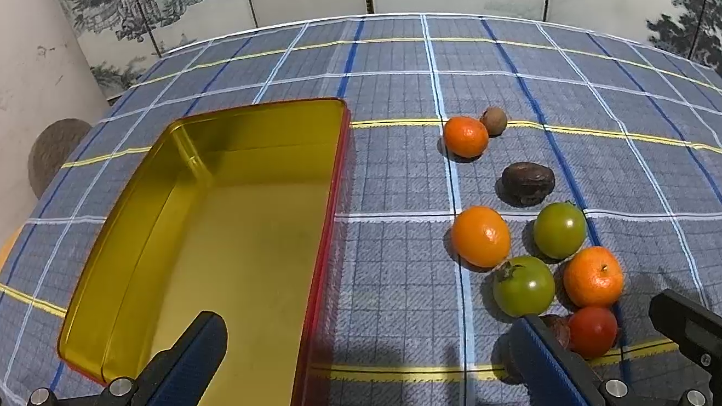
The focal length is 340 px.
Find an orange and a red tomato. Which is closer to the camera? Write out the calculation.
Orange: pixel (480, 232), depth ≈ 18.8 cm
Red tomato: pixel (592, 325), depth ≈ 14.5 cm
Compare the depths: 14.5 < 18.8
Closer to the camera: red tomato
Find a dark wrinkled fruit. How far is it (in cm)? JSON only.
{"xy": [528, 182], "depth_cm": 21.2}
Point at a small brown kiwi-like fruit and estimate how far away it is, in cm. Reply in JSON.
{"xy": [495, 120], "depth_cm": 27.1}
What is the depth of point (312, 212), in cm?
24.8
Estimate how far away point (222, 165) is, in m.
0.295
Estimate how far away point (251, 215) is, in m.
0.253
